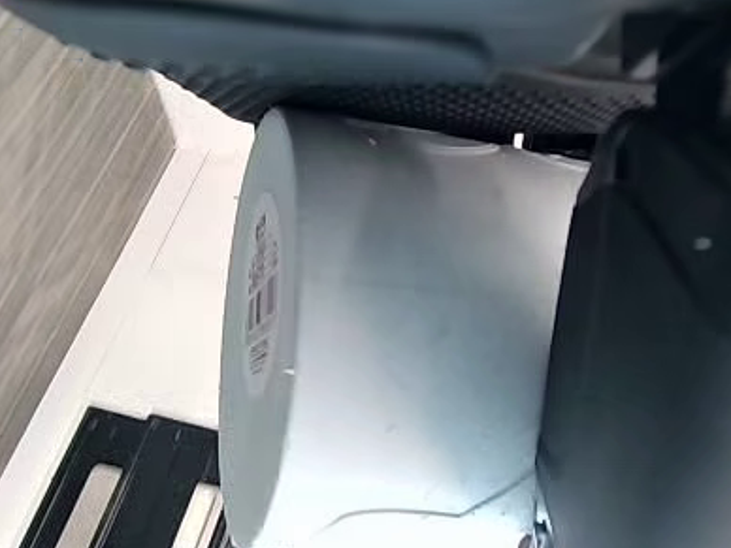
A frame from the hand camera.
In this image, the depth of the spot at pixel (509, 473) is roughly seven centimetres.
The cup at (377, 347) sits seven centimetres from the camera.
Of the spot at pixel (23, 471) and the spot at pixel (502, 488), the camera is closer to the spot at pixel (502, 488).
